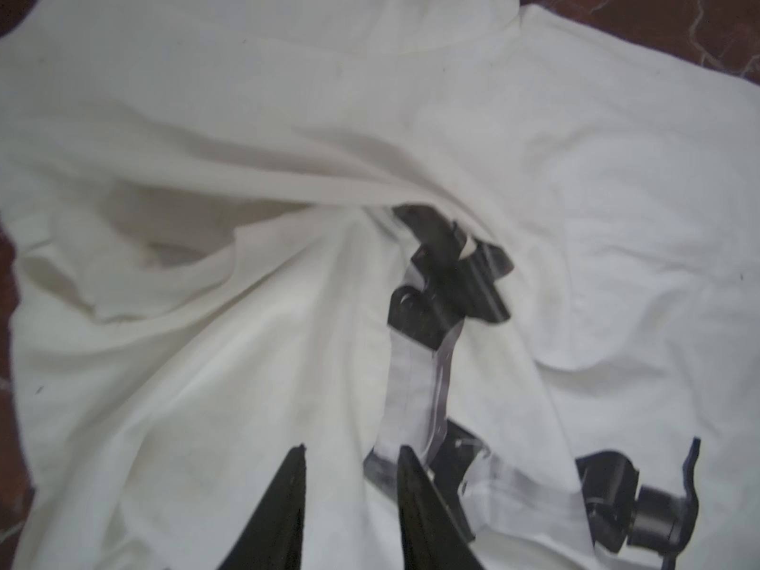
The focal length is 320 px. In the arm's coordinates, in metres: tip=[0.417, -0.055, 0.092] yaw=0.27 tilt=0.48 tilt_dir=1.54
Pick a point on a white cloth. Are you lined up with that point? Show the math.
White cloth: at (173, 123)
Going straight down, the gripper lands at: (325, 382)
Error right in the image ~ -0.075 m
Error up in the image ~ 0.126 m
Image right, in the arm's axes = (cos(yaw), sin(yaw)) = (cos(0.27), sin(0.27)) = (0.964, 0.267)
Image up, in the arm's axes = (-sin(yaw), cos(yaw)) = (-0.267, 0.964)
Move = error right * image right + error up * image up = -0.075 * (0.964, 0.267) + 0.126 * (-0.267, 0.964) = (-0.106, 0.101) m
Target = tip + move = (0.417, -0.055) + (-0.106, 0.101) = (0.311, 0.046) m
Length of the move = sqrt((-0.106)**2 + 0.101**2) = 0.146 m
Lined up (within 0.02 m)? 0.146 >= 0.02, so no
